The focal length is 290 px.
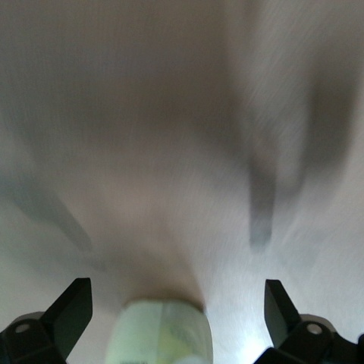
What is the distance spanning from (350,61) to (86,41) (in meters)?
0.09

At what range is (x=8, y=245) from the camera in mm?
174

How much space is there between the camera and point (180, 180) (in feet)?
0.43

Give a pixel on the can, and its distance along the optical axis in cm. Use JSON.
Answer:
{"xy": [165, 334], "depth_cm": 18.8}

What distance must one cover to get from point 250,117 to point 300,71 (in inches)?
0.90

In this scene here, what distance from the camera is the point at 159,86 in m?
0.10

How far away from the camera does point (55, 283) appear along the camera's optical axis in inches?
7.90

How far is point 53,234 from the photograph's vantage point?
16.3 cm

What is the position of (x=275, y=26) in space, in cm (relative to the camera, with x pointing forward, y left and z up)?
(8.8, -2.8, 4.7)

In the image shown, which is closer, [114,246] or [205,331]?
[114,246]

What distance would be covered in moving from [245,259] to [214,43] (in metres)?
0.12

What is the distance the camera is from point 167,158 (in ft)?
0.41

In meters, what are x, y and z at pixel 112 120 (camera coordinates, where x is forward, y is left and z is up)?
(0.116, 0.027, 0.024)

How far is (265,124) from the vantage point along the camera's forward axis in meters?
0.11

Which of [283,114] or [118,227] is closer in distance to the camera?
[283,114]

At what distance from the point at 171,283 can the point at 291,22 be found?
0.16 m

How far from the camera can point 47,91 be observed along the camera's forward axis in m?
0.11

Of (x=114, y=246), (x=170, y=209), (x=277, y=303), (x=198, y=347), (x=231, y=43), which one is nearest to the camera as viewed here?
(x=231, y=43)
